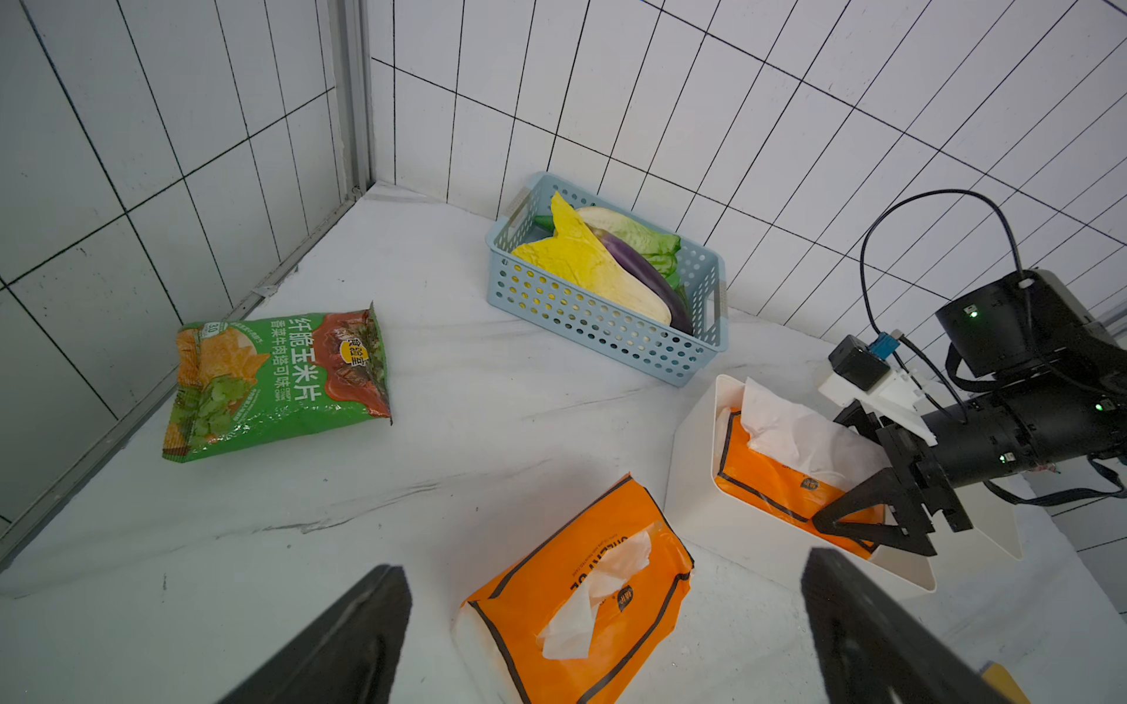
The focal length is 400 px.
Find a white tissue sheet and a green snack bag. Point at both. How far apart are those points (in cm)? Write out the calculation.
White tissue sheet: pixel (804, 441), depth ≈ 34.3 cm
Green snack bag: pixel (276, 377), depth ≈ 30.3 cm
Gap across the image ≈ 43.1 cm
Depth gap = 34.3 − 30.3 = 4.0 cm
Straight-line distance = √(gap across the image² + depth gap²) = √(43.1² + 4.0²) = 43.3 cm
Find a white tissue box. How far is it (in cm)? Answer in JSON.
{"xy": [710, 517], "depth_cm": 33.7}
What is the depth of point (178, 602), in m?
0.239
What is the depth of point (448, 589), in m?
0.289
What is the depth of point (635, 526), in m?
0.282
